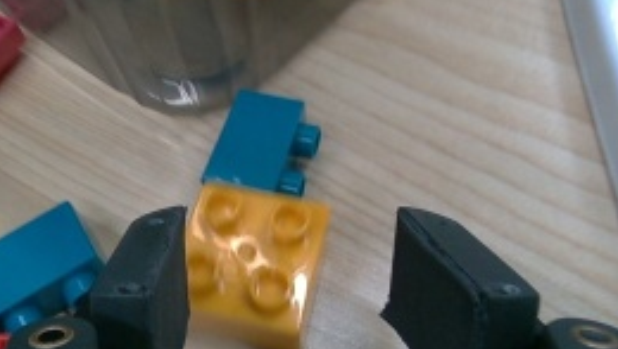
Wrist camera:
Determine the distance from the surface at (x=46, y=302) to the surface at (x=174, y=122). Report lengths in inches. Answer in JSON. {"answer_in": 3}
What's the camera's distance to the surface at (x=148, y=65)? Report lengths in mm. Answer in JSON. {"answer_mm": 135}
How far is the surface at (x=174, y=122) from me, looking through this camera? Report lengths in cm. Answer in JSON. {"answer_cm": 16}
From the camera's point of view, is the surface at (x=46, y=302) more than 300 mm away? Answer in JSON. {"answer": false}
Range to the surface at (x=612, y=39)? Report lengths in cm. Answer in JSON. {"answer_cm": 16}
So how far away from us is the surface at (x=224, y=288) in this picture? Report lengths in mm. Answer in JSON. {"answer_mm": 95}
